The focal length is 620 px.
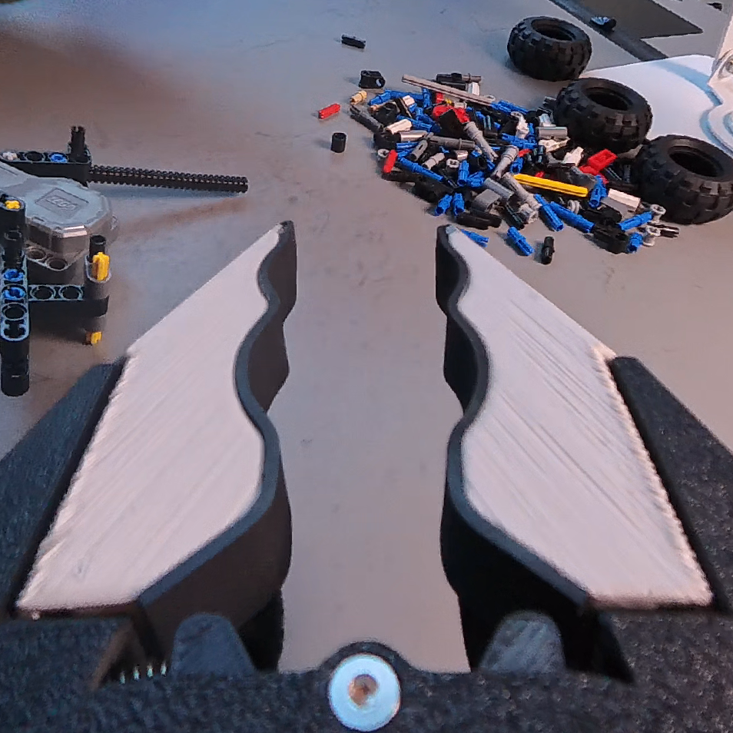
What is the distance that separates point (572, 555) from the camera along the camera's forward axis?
2.74 inches

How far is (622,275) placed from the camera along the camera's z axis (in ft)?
0.93

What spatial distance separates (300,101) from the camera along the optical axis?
1.112 feet

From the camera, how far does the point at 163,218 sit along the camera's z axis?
26.4 centimetres

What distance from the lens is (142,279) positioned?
240 mm

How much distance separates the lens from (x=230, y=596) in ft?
0.24

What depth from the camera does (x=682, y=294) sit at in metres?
0.28

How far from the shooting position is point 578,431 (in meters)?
0.08

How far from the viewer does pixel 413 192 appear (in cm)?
29.9
